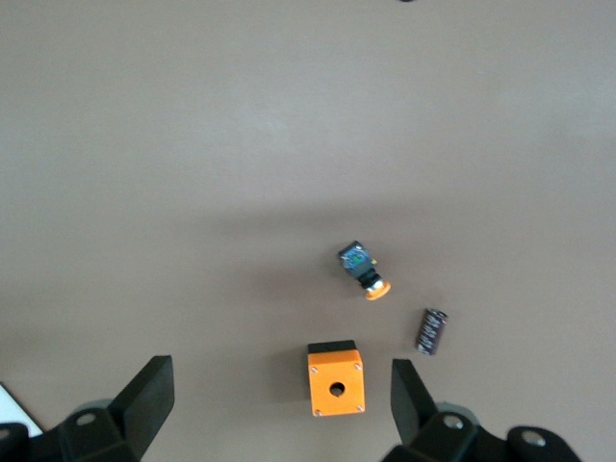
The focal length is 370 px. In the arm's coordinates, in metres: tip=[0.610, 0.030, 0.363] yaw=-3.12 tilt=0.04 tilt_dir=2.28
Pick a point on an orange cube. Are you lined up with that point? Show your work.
Orange cube: at (336, 390)
Going straight down, the gripper lands at: (293, 236)
Gap right in the image ~ 0.055 m
Gap up in the image ~ -0.207 m
Image right, in the arm's axes = (cos(yaw), sin(yaw)) = (cos(-3.12), sin(-3.12)) = (-1.000, -0.022)
Image up, in the arm's axes = (-sin(yaw), cos(yaw)) = (0.022, -1.000)
Move = gap right * image right + gap up * image up = 0.055 * (-1.000, -0.022) + (-0.207) * (0.022, -1.000) = (-0.060, 0.206) m
New position = tip + move = (0.610, 0.030) + (-0.060, 0.206) = (0.550, 0.236) m
Distance to move = sqrt((-0.060)**2 + 0.206**2) = 0.215 m
Lined up (within 0.02 m)? 0.215 >= 0.02, so no
